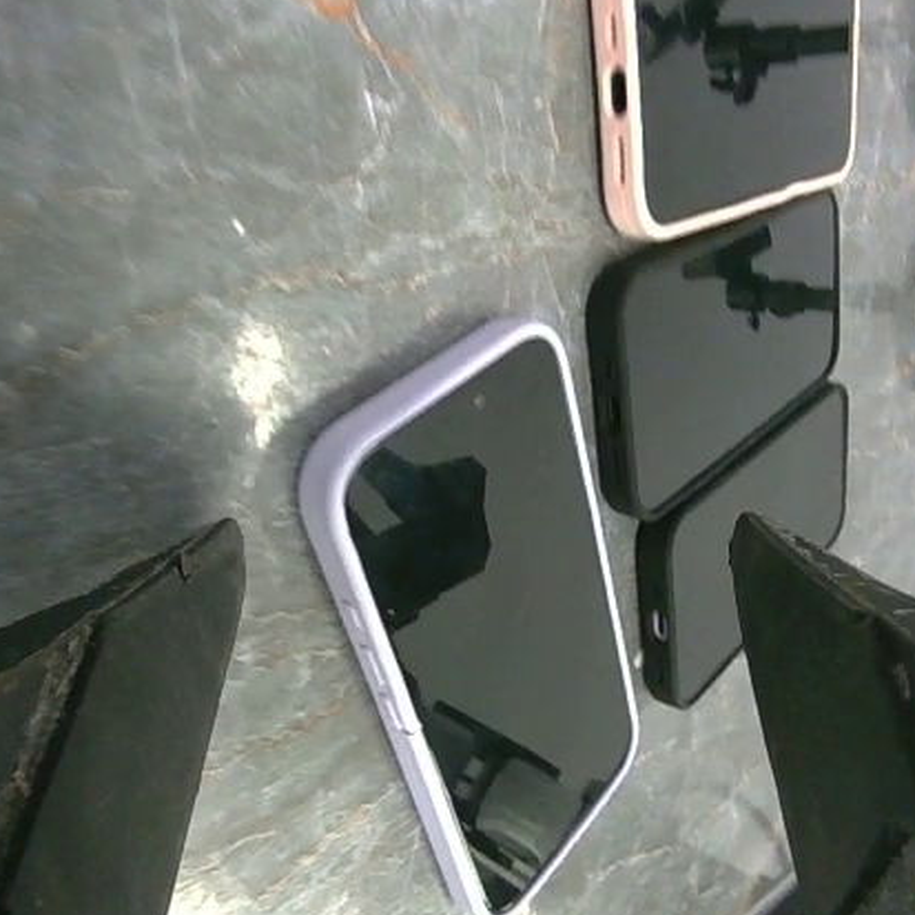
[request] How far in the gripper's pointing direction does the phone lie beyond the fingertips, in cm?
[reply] 1.7cm
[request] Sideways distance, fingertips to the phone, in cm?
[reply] Left: 0.1cm
